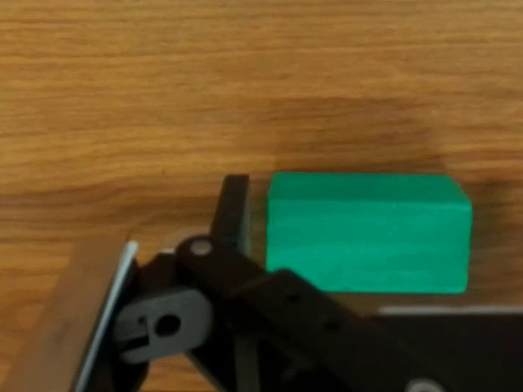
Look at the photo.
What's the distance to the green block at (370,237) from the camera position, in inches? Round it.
6 in

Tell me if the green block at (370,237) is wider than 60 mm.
no

